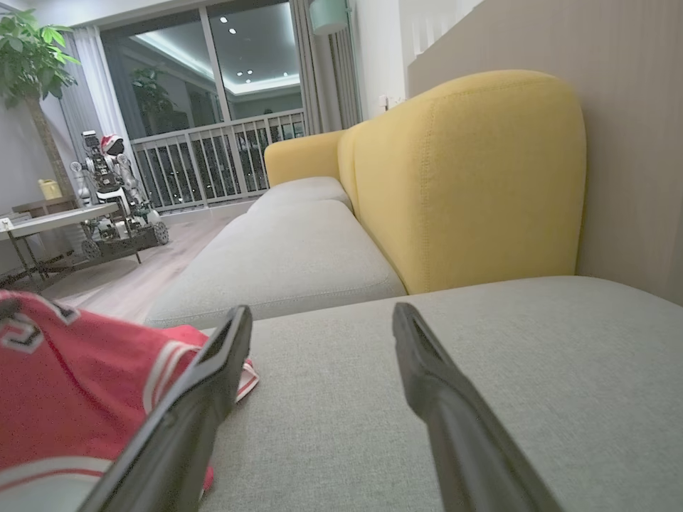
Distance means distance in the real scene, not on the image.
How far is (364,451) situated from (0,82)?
13.123 ft

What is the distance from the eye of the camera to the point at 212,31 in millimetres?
3694

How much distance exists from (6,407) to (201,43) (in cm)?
441.1

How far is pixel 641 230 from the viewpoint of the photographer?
0.561 meters

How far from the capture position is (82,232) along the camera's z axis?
3.091 m

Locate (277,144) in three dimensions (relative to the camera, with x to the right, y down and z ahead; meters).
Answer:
(-0.535, -0.926, 2.984)

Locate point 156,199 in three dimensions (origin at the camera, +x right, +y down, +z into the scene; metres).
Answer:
(-2.207, -0.679, 4.110)

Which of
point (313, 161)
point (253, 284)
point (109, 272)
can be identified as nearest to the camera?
point (253, 284)

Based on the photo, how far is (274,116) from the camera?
12.819 ft

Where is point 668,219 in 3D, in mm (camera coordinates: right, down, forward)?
(459, -51, 514)

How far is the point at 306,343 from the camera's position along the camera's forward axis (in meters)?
0.414

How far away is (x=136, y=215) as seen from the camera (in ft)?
9.540

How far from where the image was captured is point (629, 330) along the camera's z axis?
0.375 m

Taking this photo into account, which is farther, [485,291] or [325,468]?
[485,291]

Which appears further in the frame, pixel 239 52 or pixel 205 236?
pixel 239 52

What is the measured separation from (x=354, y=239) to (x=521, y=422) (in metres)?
0.715

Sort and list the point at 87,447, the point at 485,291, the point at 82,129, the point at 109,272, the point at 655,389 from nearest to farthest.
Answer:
the point at 87,447, the point at 655,389, the point at 485,291, the point at 109,272, the point at 82,129

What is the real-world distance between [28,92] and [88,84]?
80.7 centimetres

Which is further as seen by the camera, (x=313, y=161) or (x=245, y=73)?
(x=245, y=73)

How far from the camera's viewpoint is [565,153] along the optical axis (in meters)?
0.618

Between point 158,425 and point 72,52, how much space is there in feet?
15.551

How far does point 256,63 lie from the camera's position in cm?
379.9

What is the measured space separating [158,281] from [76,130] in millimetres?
2628
